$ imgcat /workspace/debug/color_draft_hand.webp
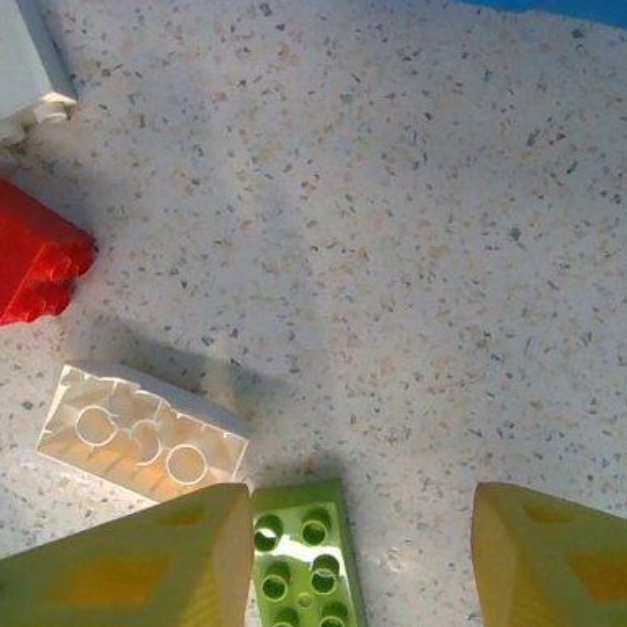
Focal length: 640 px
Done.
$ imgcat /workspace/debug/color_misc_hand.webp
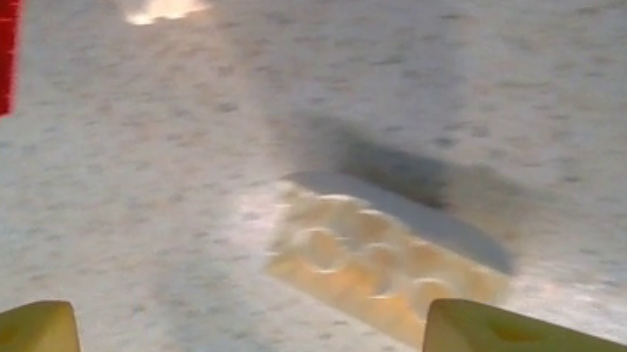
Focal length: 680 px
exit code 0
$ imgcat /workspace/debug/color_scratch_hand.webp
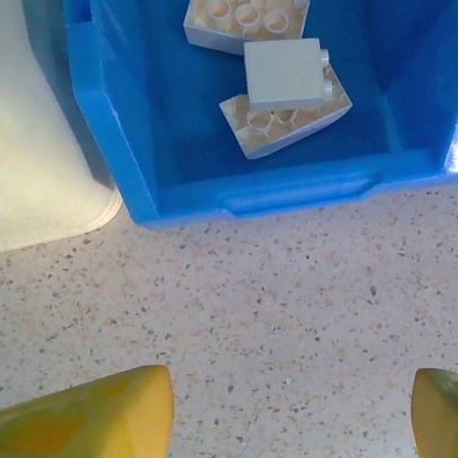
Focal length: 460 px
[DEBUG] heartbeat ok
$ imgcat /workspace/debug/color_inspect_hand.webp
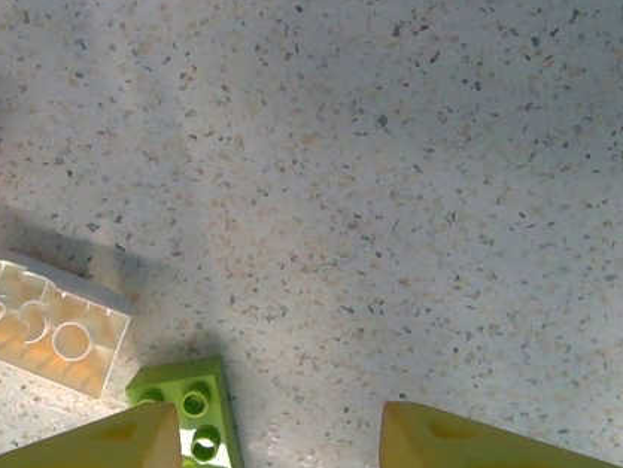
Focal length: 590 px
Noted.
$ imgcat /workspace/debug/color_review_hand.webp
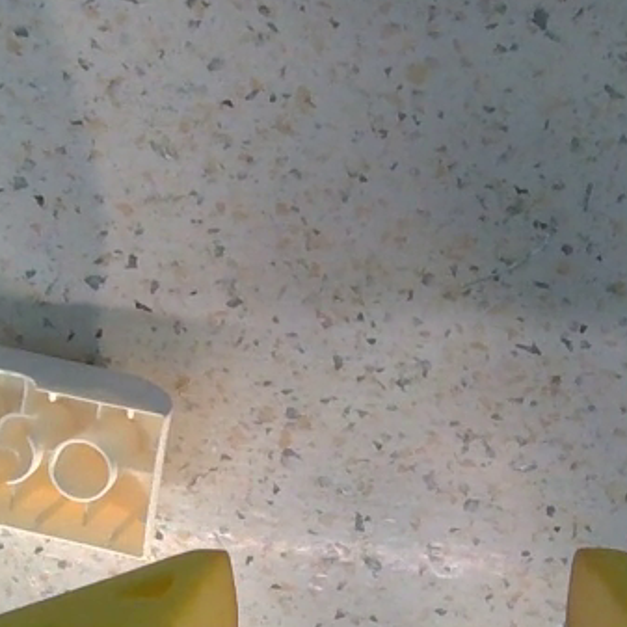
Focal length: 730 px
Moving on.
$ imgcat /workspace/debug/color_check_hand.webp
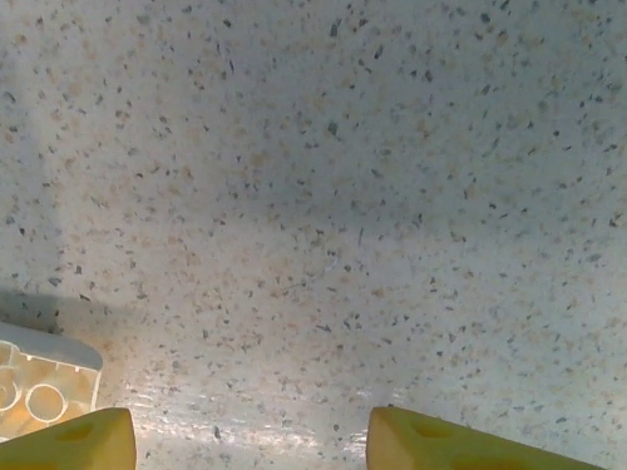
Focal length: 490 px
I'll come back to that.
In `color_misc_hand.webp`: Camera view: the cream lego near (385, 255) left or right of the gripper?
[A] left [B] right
[B] right
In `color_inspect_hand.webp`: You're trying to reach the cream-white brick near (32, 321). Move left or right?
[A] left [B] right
[A] left
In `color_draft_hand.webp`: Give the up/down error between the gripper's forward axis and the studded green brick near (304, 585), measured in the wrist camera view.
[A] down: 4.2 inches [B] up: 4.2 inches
[A] down: 4.2 inches
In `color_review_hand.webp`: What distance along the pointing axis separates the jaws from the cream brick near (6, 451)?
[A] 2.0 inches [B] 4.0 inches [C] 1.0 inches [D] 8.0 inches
[A] 2.0 inches
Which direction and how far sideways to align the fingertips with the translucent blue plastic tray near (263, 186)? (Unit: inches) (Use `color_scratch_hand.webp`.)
left: 0.5 inches
